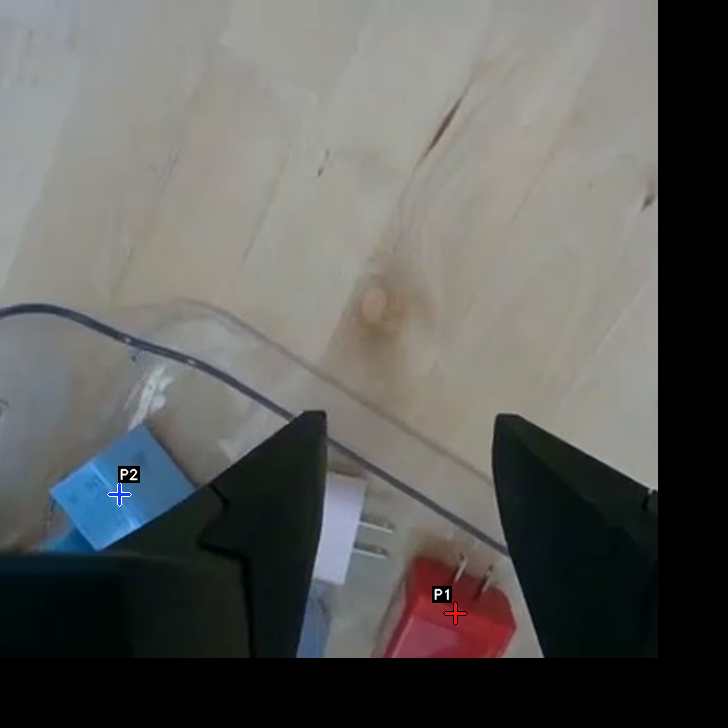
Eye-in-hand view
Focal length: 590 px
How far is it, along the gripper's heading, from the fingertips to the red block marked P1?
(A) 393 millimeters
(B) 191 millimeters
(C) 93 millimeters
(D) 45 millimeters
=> (C)
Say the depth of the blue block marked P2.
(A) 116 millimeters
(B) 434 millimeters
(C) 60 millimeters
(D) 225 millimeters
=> (D)
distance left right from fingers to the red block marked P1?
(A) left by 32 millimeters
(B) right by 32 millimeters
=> (B)
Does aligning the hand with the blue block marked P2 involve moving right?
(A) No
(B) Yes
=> (A)
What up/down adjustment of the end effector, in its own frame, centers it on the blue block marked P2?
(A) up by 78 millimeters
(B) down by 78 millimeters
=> (B)
